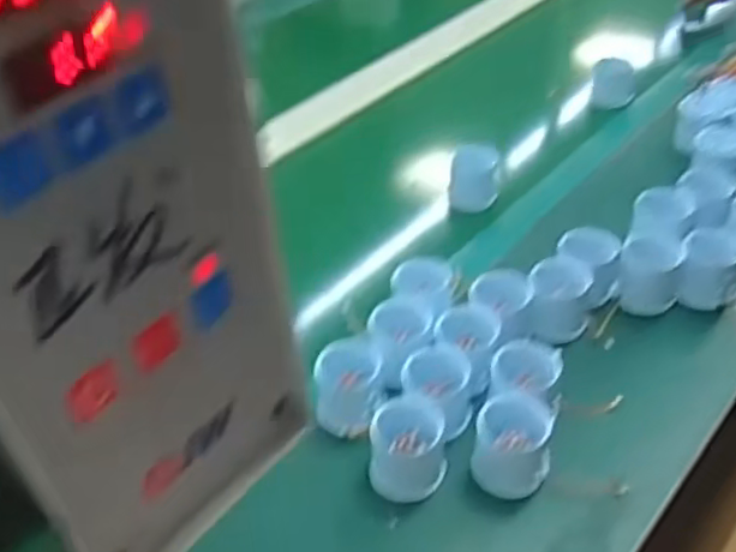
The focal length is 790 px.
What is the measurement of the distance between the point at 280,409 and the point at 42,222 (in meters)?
0.110

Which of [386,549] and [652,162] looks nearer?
[386,549]

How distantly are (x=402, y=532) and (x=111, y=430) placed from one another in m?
0.419

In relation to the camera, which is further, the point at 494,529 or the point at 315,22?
the point at 315,22

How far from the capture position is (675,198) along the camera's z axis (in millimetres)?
810

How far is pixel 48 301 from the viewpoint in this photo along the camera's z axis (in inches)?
6.20

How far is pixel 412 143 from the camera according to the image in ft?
7.645

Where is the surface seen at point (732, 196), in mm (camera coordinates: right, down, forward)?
(363, -80, 801)

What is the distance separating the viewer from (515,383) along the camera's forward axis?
0.620m

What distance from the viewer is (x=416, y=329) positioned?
0.670 m

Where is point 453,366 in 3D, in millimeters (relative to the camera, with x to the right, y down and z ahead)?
(67, 71, 623)

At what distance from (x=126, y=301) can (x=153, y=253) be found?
0.012 m

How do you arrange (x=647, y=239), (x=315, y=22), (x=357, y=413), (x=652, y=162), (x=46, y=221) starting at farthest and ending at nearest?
(x=315, y=22) > (x=652, y=162) > (x=647, y=239) > (x=357, y=413) > (x=46, y=221)

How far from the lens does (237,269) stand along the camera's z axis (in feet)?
0.654

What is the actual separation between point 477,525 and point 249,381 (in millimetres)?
393

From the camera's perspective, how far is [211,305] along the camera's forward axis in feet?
0.649

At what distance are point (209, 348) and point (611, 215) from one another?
2.524 feet

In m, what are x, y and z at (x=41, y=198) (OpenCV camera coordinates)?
(-0.063, -0.015, 0.148)

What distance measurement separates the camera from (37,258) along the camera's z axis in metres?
0.152

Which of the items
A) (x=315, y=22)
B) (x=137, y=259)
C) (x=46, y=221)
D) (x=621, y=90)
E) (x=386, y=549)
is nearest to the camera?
(x=46, y=221)

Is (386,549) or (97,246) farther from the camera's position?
(386,549)

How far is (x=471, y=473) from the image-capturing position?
59.6 cm

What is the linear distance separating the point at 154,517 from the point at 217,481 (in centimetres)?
2.3
